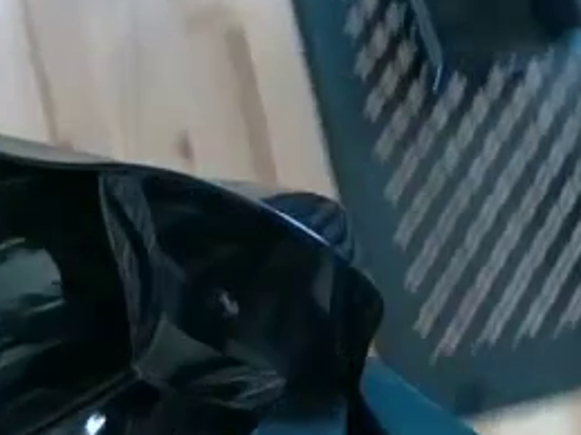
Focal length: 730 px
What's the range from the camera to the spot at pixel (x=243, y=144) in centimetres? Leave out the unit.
42.0

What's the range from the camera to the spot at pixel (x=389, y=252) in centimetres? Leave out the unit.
26.0

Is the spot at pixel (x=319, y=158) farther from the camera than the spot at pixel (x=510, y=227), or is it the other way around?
spot at pixel (x=319, y=158)

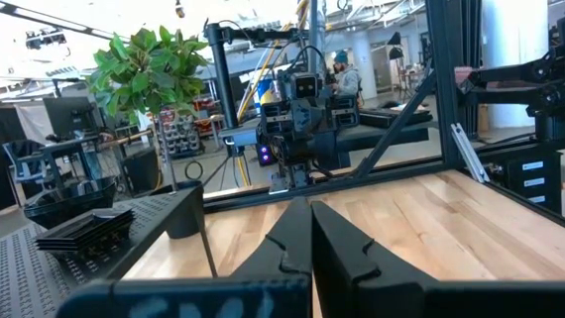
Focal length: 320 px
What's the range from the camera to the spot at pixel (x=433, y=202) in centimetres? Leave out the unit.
67.1

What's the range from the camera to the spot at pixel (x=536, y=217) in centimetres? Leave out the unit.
54.3

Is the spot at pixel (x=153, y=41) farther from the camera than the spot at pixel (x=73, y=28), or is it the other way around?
spot at pixel (x=73, y=28)

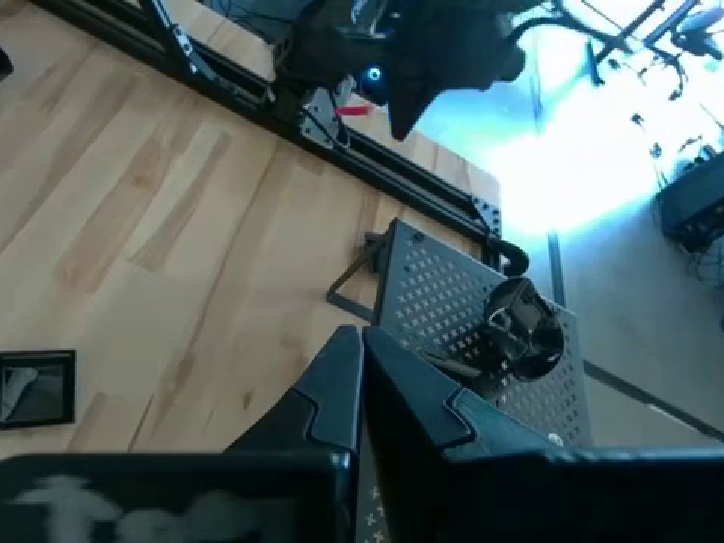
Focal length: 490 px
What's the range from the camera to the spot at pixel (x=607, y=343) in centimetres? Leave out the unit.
242.4

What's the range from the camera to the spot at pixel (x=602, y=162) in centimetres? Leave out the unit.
349.0

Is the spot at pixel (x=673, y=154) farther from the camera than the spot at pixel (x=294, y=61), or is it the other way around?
spot at pixel (x=673, y=154)

